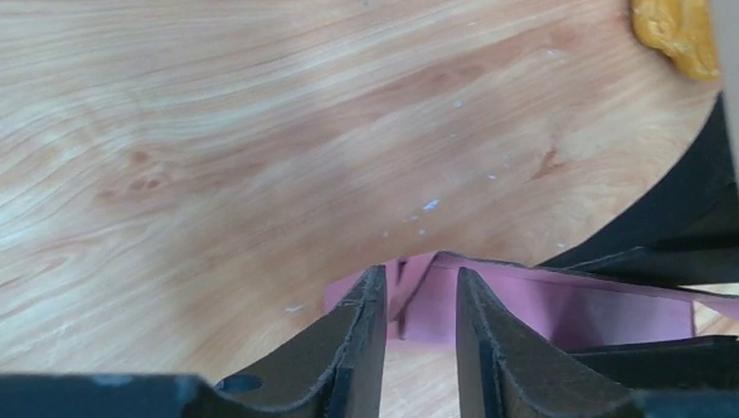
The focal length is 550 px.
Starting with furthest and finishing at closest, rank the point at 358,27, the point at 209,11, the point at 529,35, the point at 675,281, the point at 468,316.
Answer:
1. the point at 529,35
2. the point at 358,27
3. the point at 209,11
4. the point at 675,281
5. the point at 468,316

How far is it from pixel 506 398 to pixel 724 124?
80mm

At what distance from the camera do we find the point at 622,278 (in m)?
0.172

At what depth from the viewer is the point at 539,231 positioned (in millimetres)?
277

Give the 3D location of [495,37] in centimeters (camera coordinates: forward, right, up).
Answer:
(28.2, 6.7, 9.1)

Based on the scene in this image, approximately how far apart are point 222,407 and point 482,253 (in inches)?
9.41

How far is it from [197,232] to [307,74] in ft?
0.274

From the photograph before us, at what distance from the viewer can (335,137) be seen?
0.247 metres

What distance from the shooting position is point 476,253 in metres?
0.264

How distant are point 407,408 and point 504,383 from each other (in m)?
0.181

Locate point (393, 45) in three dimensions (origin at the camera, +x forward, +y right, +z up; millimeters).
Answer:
(262, 12, 78)

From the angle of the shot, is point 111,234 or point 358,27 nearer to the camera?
point 111,234

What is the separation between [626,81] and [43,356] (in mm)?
315

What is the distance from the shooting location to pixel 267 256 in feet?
0.760

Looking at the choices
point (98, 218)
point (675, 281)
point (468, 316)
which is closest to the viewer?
point (468, 316)

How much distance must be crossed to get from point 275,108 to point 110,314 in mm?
103

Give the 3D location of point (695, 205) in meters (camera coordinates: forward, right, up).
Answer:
(0.120, 0.077, 0.001)

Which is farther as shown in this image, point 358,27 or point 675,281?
point 358,27

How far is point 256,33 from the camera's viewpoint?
241 mm

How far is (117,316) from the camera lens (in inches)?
8.33

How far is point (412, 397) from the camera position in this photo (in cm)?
24.5

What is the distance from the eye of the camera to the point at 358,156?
0.250m

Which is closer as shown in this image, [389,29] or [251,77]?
[251,77]
